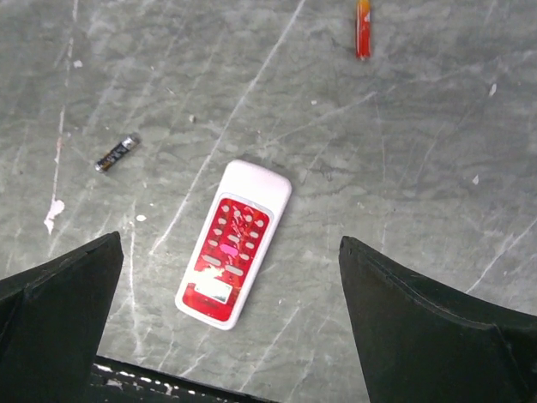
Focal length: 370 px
- Please tell me the depth of the remote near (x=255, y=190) as seen from the camera. (in centimetres) Use a full sentence.
- From where the picture was taken, the remote is about 28.7 cm away.
- how far do I still have to push forward to be even with the red battery
(in centimetres) Use a full sentence.
- In the gripper's forward direction, the gap from the tips to the red battery measures 18.9 cm.
- The red battery is on the left or the right of the end effector? Use a full sentence.
- Compared with the jaws, the red battery is off to the right.
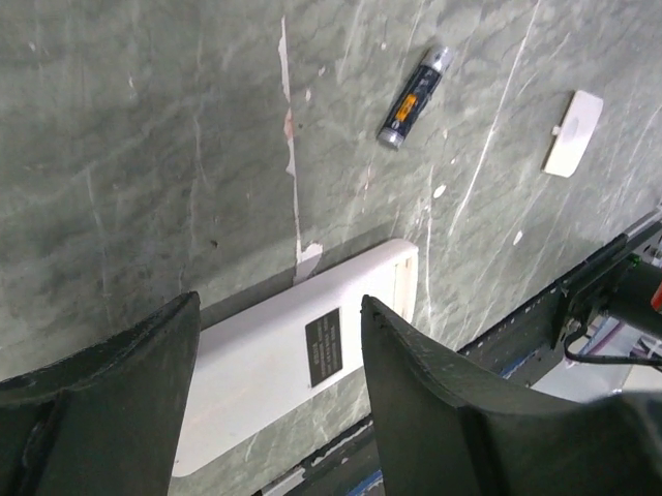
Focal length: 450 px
- Please tell me the depth of the dark label near (x=325, y=328) as seen from the camera. (in centimetres) Use a full sentence.
- From where the picture was taken, the dark label near (x=325, y=328) is about 17.9 cm away.
- how far do I still have to push forward to be even with the battery near (x=437, y=59)
(in centimetres) Use a full sentence.
- In the gripper's forward direction, the gap from the tips to the battery near (x=437, y=59) measures 8.2 cm.
- The dark label near (x=325, y=328) is on the left or the right of the end effector? Use a full sentence.
- Compared with the jaws, the dark label near (x=325, y=328) is off to the right.
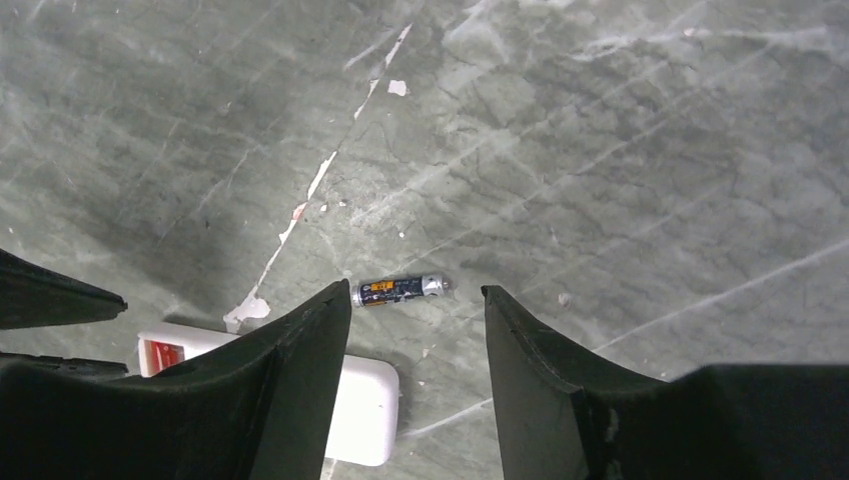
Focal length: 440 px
- Please tell me the depth of the dark label as seen from the camera. (in centimetres) Use a full sentence.
- From where the picture was taken, the dark label is about 18.9 cm away.
- The dark label is on the left or the right of the end effector? Use a full sentence.
- Compared with the jaws, the dark label is off to the left.
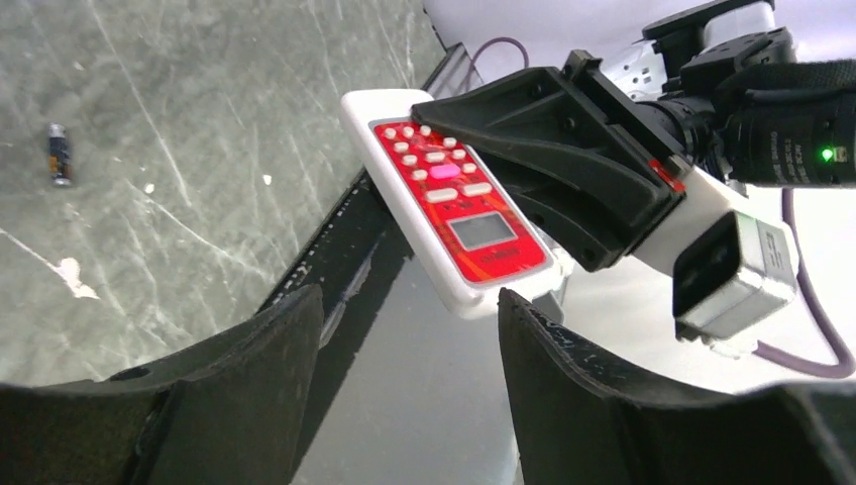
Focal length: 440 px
- Please tell me the depth of the remote control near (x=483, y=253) as seen from the camera. (in centimetres) Use a full sentence.
- From where the picture was taken, the remote control is about 17.1 cm away.
- The remote control is on the left or the right of the end effector? Use a full sentence.
- Compared with the jaws, the remote control is off to the right.
